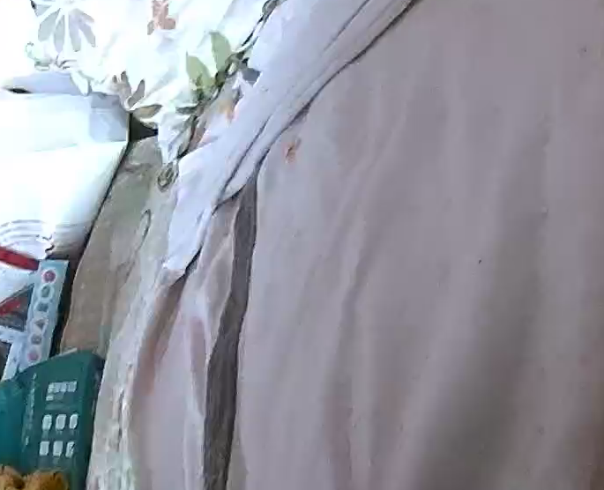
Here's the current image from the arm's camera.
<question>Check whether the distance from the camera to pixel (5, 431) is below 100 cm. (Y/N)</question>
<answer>Y.</answer>
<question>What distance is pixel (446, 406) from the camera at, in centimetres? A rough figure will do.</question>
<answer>12 cm.</answer>
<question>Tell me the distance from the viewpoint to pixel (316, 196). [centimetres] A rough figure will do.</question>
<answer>24 cm.</answer>
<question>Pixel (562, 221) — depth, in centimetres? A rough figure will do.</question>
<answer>11 cm.</answer>
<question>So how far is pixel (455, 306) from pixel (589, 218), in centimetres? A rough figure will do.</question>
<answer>4 cm.</answer>
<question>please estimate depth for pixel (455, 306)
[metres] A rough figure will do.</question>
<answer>0.13 m.</answer>
